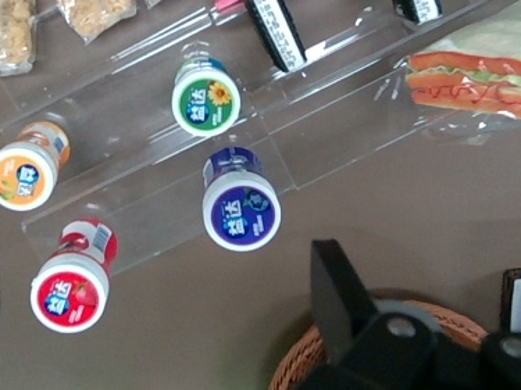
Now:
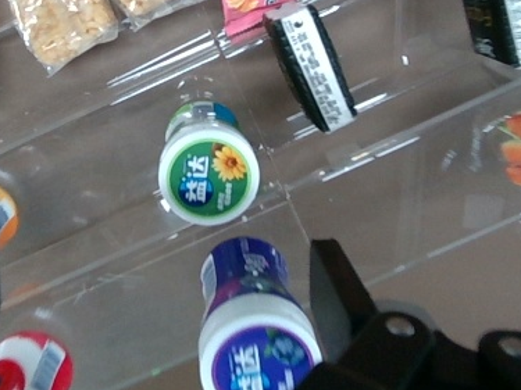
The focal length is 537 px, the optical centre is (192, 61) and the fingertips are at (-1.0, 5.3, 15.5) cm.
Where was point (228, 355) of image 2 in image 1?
[221, 207]
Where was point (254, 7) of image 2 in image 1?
out of view
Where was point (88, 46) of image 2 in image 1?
[114, 21]
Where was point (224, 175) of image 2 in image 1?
[216, 102]
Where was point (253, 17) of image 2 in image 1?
out of view
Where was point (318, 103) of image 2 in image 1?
[280, 53]
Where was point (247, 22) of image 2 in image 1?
out of view
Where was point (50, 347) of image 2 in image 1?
[101, 227]
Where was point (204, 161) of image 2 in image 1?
[202, 92]
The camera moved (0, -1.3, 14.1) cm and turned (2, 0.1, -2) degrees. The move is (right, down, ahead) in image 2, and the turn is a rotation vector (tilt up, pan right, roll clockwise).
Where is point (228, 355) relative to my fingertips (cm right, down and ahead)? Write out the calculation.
Same point in image 1: (221, 207)
Lens distortion: small
With the camera's turn undone = (221, 207) rotated by (-2, -0.1, 2) degrees = (215, 228)
Disparity in y = 228 - 355 = -127 px
Pixels from centre = 228 - 61 = 167 px
Depth = (focal length * move down - pixels from centre * move ahead) / disparity = (537 * (-1.3) - 167 * 14.1) / (-127) = (-698.1 - 2354.7) / (-127) = -3052.8 / (-127) = 24.0 cm
Right of the camera ~ 1.6 cm
Down from the camera ~ 13.3 cm
From the fingertips = (right, down, depth) - fingertips = (1.6, 13.3, 24.0) - (-1.0, 5.3, 15.5) = (2.6, 8.0, 8.5) cm
Is that point where the fingertips would close? no
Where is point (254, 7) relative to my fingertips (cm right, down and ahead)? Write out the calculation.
Same point in image 1: out of view, so can't triangulate
Depth ~ 38.5 cm
Right of the camera = (x - centre x) * depth / focal length = (254 - 192) * 38.5 / 537 = 4.4 cm
Down from the camera = (y - centre y) * depth / focal length = (7 - 61) * 38.5 / 537 = -3.9 cm
From the fingertips = (right, down, depth) - fingertips = (4.4, -3.9, 38.5) - (-1.0, 5.3, 15.5) = (5.4, -9.2, 23.0) cm
Is that point where the fingertips would close? no
